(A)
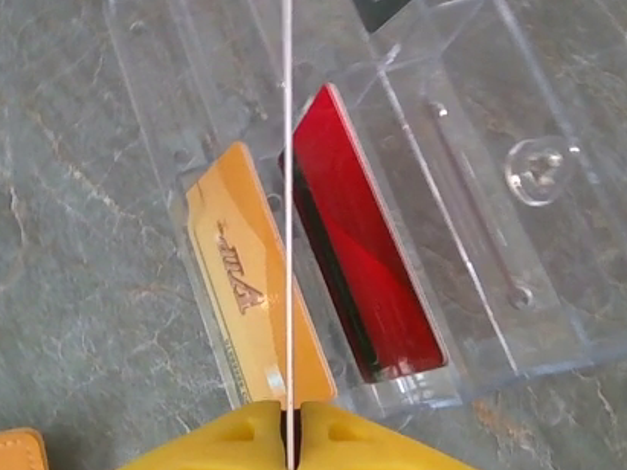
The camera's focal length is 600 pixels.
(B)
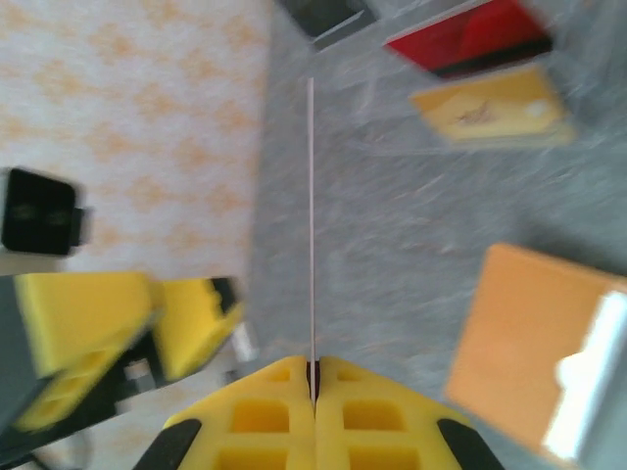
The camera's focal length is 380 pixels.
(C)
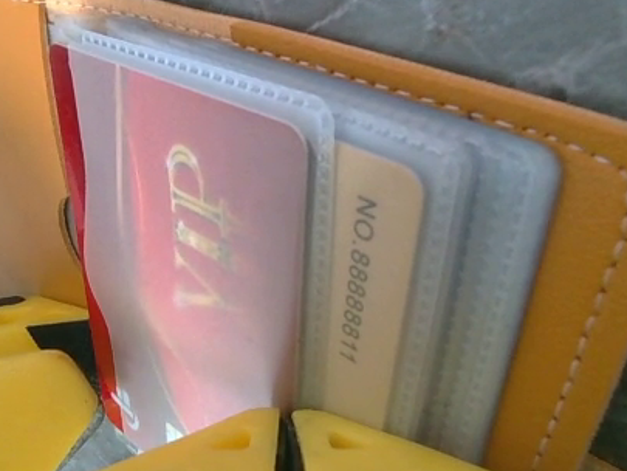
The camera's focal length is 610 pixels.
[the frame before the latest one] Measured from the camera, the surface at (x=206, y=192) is 621 mm away.
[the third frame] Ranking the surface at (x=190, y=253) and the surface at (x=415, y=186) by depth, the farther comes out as the surface at (x=190, y=253).
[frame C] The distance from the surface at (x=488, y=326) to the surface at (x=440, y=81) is 27 mm.
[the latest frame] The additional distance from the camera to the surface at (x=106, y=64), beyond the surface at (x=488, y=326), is 22 mm.
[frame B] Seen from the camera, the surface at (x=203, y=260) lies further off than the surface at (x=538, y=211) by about 410 mm.
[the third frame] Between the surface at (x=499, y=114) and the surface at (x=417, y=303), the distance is 23 mm.
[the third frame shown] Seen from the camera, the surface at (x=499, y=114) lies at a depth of 61 mm.
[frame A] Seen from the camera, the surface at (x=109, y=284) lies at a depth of 223 mm.
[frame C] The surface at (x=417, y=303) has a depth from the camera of 70 mm.
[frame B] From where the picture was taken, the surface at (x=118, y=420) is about 609 mm away.
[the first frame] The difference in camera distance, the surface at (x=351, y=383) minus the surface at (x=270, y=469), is 137 mm.
